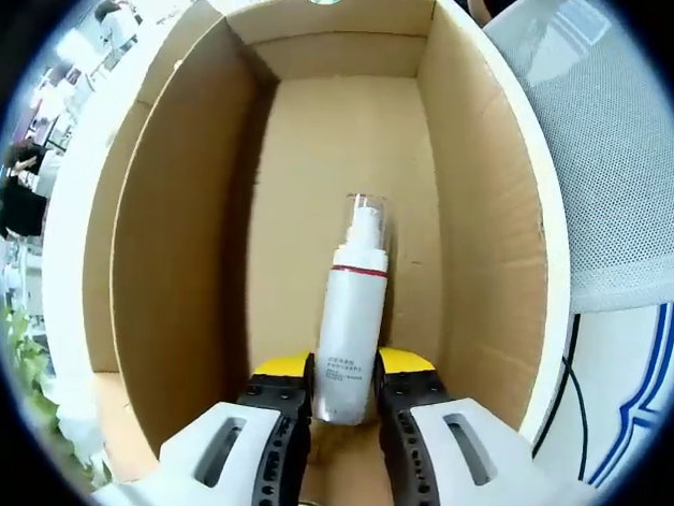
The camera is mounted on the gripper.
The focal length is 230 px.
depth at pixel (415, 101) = 14.9cm
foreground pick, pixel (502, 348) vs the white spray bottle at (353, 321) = pixel (502, 348)
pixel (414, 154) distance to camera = 14.3cm
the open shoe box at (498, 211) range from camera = 7.3cm
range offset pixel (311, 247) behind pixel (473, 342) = 5.4cm
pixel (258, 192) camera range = 14.9cm
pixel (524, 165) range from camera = 5.3cm
